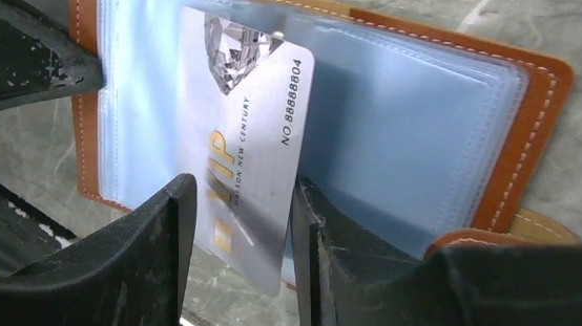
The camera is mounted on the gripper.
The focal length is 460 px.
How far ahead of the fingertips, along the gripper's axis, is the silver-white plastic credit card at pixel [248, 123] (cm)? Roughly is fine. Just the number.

1

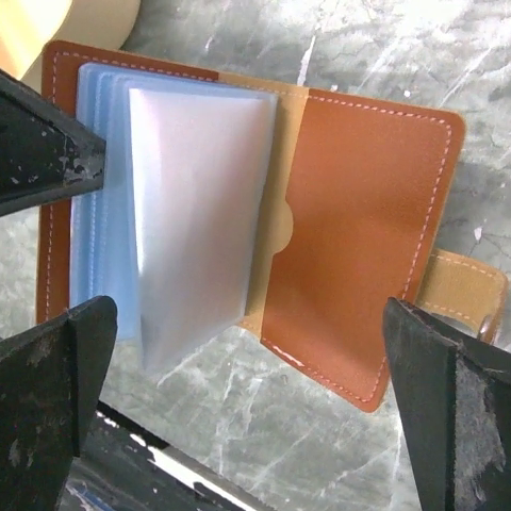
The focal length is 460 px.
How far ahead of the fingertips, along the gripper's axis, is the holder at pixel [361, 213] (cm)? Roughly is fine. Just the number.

3

